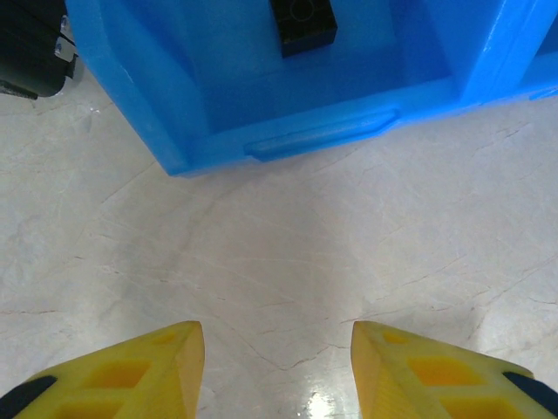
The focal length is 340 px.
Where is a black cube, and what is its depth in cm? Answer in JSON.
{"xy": [307, 25], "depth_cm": 18.9}
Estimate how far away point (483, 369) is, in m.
0.064
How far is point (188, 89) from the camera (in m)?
0.193
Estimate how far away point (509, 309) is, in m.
0.212
